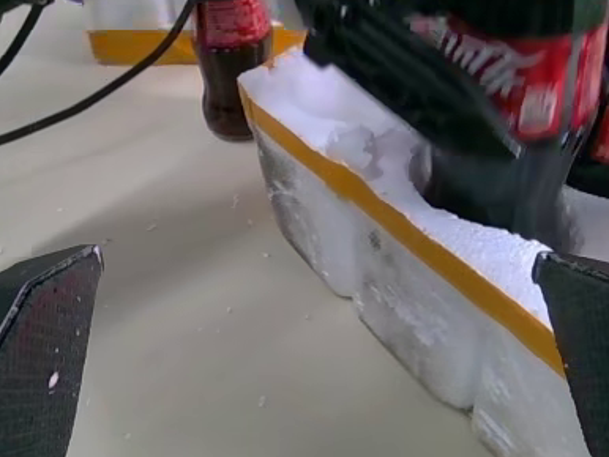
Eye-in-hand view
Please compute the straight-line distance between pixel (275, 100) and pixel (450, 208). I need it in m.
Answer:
0.108
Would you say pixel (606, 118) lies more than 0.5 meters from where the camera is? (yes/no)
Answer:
No.
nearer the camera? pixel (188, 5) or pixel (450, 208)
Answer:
pixel (450, 208)
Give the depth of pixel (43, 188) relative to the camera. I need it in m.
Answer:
0.413
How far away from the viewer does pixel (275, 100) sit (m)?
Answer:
0.305
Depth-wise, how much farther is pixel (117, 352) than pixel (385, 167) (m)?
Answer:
0.055
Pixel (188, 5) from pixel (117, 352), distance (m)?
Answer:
0.216
